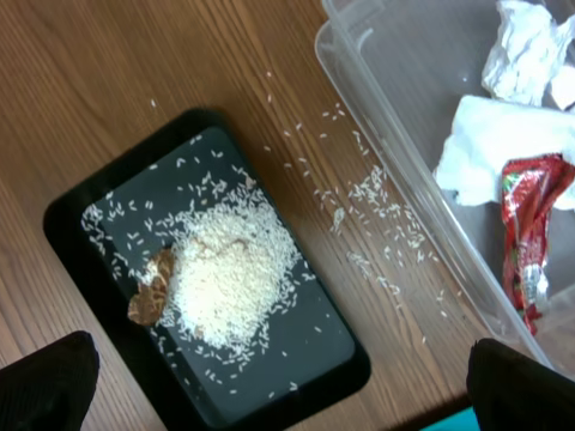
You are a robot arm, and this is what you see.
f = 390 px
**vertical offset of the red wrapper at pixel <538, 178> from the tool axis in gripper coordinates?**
Move 32 mm down.

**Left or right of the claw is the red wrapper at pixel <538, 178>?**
Easy: right.

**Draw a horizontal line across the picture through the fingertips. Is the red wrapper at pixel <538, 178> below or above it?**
The red wrapper at pixel <538, 178> appears above the fingertips in the picture.

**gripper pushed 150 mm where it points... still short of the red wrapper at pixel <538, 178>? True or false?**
True

